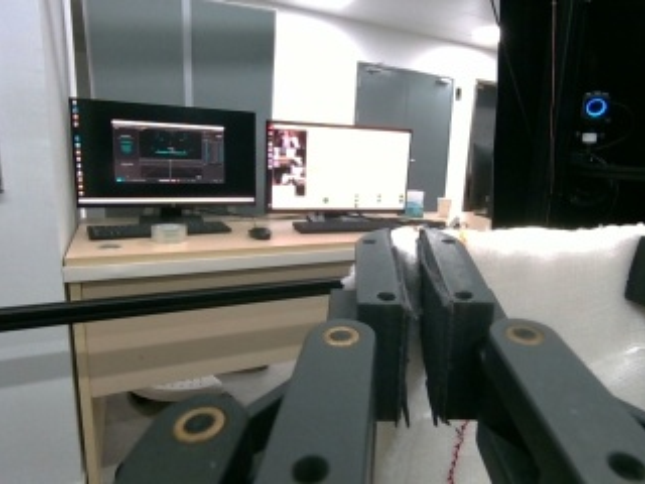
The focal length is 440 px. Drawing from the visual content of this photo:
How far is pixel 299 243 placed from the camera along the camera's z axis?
145.4 cm

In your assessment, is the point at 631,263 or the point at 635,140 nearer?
the point at 631,263

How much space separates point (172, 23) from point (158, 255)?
3.254ft

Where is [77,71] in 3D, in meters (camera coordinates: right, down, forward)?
(-0.882, -0.617, 1.654)

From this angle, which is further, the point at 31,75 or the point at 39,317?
the point at 31,75

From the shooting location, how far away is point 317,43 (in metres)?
4.54

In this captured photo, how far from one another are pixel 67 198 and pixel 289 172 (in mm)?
742

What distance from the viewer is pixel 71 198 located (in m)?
1.41

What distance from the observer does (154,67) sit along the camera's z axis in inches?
67.94

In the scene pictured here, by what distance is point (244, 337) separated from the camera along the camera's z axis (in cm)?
144.8

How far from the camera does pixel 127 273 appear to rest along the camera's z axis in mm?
1213

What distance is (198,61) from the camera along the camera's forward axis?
177.9cm

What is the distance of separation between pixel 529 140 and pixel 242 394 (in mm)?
1487

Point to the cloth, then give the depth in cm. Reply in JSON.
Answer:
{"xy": [563, 293], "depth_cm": 13.7}

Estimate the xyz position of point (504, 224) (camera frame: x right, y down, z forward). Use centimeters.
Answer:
(61.2, -5.7, 142.0)

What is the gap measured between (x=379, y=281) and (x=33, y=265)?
1.27 m

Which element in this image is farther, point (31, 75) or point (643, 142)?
point (643, 142)

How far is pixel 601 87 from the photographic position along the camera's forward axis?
128.8 cm
